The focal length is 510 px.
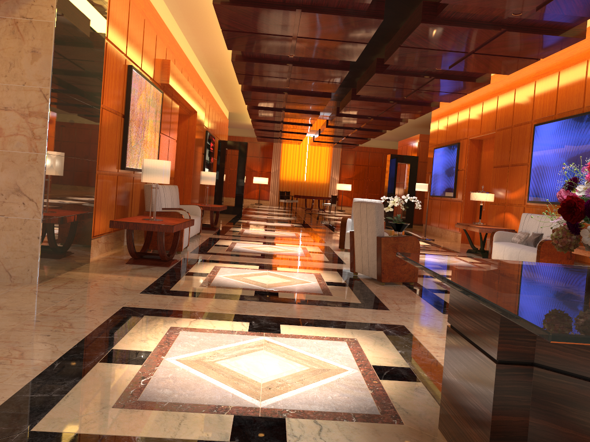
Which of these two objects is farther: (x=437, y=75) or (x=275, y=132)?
(x=275, y=132)

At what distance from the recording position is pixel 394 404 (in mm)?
2594

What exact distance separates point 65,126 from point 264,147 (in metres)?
24.0

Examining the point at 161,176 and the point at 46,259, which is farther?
the point at 161,176

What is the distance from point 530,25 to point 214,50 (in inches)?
299

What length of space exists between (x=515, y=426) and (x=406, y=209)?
16.1m

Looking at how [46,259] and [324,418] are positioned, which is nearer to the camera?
[324,418]

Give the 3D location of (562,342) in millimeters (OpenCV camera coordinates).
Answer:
(673, 356, 1284)

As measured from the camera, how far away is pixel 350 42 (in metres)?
7.59

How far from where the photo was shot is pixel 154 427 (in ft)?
7.11

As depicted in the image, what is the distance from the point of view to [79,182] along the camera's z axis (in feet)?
17.9

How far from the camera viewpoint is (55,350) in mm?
2989

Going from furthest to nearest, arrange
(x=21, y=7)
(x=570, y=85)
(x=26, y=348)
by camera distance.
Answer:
(x=570, y=85)
(x=21, y=7)
(x=26, y=348)

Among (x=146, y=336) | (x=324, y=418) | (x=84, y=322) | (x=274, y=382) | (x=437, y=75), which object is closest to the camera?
(x=324, y=418)

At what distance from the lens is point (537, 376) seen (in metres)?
1.84

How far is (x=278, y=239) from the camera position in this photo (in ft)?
34.2

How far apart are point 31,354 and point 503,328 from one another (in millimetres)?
2523

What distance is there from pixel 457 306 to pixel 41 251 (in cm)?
389

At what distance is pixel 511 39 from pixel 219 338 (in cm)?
574

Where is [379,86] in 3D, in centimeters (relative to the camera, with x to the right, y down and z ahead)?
(175, -235, 1051)

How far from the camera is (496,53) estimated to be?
7.57m

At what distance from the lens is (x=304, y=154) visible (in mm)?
28955

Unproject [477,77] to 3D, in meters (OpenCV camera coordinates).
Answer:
(3.38, -2.28, 9.47)
